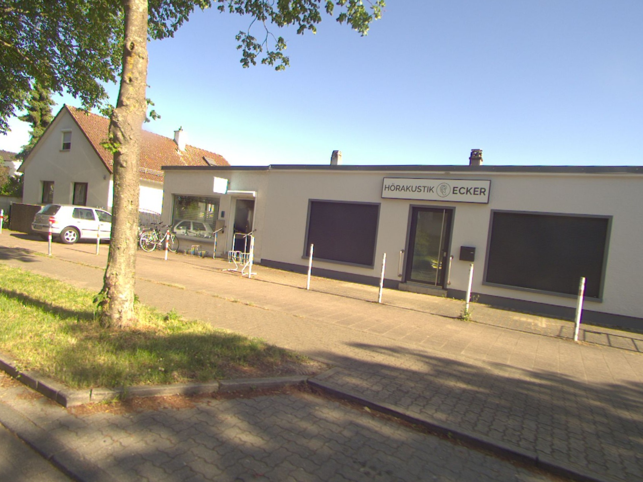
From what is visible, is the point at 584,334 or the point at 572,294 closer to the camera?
the point at 584,334

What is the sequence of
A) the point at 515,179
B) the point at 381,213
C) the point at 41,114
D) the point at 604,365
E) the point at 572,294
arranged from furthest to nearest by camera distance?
the point at 41,114, the point at 381,213, the point at 515,179, the point at 572,294, the point at 604,365

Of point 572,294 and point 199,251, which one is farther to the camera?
point 199,251

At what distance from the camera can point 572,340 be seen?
281 inches

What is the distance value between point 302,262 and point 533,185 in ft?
23.4

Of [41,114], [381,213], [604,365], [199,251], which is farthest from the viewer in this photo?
[41,114]

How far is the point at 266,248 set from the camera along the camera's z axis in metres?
14.2

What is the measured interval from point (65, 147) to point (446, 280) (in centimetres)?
2123

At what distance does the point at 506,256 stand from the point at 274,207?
300 inches

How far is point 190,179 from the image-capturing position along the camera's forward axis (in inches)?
644

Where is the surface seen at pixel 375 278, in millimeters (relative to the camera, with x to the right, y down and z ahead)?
(1660, 1096, 12056)

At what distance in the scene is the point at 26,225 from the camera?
17452 mm

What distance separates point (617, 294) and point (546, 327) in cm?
235

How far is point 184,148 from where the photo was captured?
27.0 m

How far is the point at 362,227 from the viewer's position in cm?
1243

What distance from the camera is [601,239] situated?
934 centimetres

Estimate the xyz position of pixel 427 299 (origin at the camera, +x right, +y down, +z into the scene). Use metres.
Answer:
(2.78, 1.48, 10.41)

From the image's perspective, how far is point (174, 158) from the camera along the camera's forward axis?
24.8 meters

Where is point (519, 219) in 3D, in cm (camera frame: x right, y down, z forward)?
(509, -54, 1025)

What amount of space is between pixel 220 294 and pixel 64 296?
2.84 metres

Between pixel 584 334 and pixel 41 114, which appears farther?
pixel 41 114

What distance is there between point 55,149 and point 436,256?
830 inches

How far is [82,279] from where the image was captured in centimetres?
822
